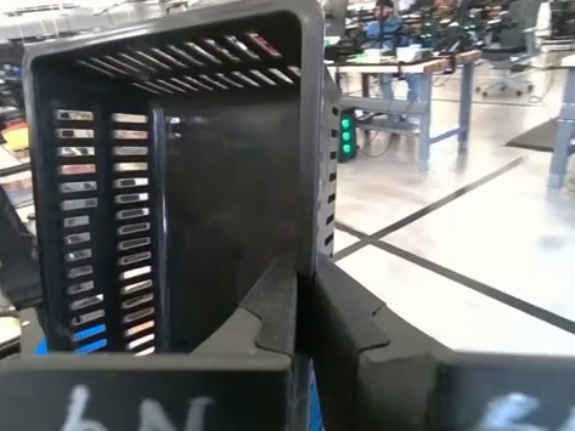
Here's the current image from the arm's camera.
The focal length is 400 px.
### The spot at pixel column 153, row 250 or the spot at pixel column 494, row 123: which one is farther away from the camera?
spot at pixel column 494, row 123

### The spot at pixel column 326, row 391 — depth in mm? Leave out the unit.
83

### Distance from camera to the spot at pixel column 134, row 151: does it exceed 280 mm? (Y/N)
N

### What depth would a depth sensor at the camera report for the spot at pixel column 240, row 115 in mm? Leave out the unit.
171

